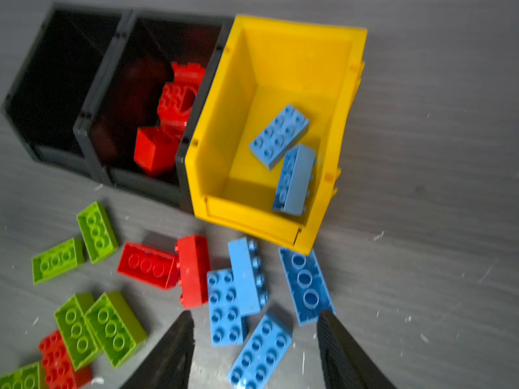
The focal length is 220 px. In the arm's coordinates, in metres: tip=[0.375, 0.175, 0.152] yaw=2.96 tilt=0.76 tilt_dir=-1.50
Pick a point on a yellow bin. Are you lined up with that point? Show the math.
Yellow bin: pixel (216, 135)
Where the gripper would land if lowered straight down: (285, 285)
Gap right in the image ≈ -0.053 m
Gap up in the image ≈ 0.129 m
Image right, in the arm's axes = (cos(yaw), sin(yaw)) = (cos(2.96), sin(2.96)) = (-0.984, 0.181)
Image up, in the arm's axes = (-sin(yaw), cos(yaw)) = (-0.181, -0.984)
Move = gap right × image right + gap up × image up = -0.053 × (-0.984, 0.181) + 0.129 × (-0.181, -0.984) = (0.029, -0.137) m
Goal = tip + move = (0.375, 0.175) + (0.029, -0.137) = (0.404, 0.038) m
Length of the move = √(0.029² + (-0.137)²) = 0.140 m
Lined up (within 0.02 m)? 0.140 ≥ 0.02, so no
